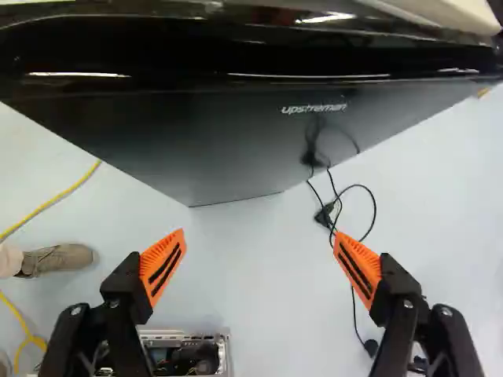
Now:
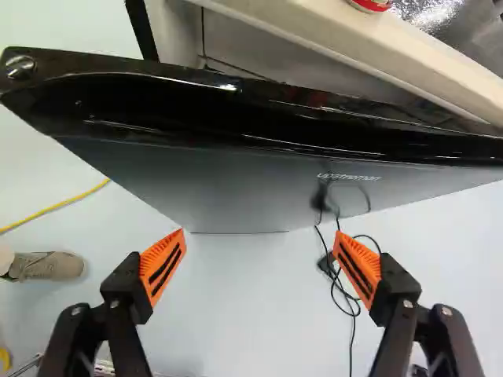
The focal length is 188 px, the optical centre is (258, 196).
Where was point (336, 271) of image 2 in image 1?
[333, 222]
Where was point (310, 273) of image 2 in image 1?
[308, 229]
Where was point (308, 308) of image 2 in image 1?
[310, 258]
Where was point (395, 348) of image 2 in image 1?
on the gripper
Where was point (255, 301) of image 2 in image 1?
[260, 259]
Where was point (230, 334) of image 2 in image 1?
[243, 291]
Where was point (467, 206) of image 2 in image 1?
[458, 141]
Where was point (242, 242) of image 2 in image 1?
[240, 208]
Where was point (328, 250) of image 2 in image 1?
[324, 204]
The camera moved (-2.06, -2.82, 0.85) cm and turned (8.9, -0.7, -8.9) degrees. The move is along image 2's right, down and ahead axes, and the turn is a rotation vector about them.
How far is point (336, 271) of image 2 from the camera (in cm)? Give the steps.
In image 1: (333, 222)
Lens distortion: small
With the camera's turn undone = (333, 222) rotated by (-8.9, 0.7, 8.9) degrees = (331, 265)
Disparity in y = 265 - 271 = -6 px, too small to triangulate
Depth by eye ≈ 94.2 cm
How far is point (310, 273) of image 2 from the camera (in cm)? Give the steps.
In image 1: (308, 229)
Lens distortion: small
With the camera's turn undone = (308, 229) rotated by (-8.9, 0.7, 8.9) degrees = (304, 268)
Disparity in x = 304 - 310 = -6 px, too small to triangulate
Depth by eye ≈ 91.5 cm
